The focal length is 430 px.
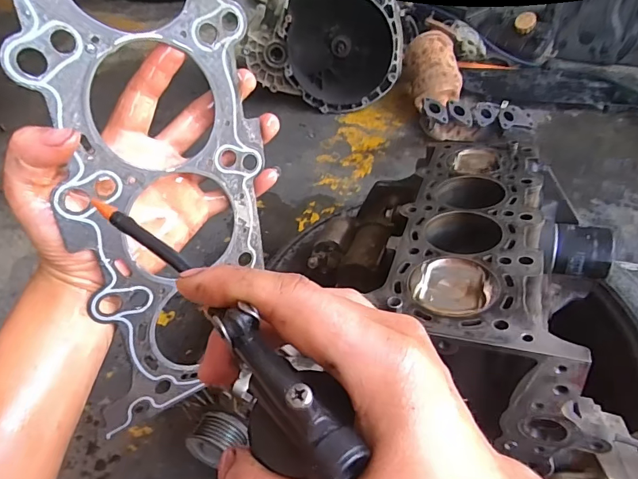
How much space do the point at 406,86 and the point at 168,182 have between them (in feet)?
4.108

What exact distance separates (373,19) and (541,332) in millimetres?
1210

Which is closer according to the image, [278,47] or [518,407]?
[518,407]

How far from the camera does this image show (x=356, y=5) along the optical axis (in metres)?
1.254

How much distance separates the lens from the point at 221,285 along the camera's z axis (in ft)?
0.507

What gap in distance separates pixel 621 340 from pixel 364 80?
105.5cm

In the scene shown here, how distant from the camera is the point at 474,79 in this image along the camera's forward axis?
137.6cm

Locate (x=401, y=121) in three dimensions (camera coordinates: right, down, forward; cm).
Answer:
(24.6, -35.0, 129.3)

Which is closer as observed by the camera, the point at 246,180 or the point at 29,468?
the point at 29,468

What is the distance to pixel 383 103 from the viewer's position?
1.364 meters

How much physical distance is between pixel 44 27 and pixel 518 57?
61.84 inches

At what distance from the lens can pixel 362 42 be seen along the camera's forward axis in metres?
1.328

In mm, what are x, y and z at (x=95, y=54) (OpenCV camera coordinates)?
(-124, -103, 242)

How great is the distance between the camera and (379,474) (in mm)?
135

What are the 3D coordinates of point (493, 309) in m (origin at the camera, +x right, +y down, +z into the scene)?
(0.139, 0.056, 0.346)

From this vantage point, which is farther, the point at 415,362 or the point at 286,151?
the point at 286,151

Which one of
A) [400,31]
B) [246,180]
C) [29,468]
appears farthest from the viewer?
[400,31]

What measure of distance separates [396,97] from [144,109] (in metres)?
1.236

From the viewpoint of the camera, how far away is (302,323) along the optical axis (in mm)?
147

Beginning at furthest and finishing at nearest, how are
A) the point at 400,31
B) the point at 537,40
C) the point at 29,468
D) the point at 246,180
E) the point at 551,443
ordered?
the point at 537,40 > the point at 400,31 > the point at 551,443 > the point at 246,180 > the point at 29,468

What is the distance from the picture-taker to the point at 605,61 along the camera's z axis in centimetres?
148.9

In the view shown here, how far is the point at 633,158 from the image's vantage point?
45.00 inches

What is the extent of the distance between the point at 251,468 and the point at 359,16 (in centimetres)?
135.0
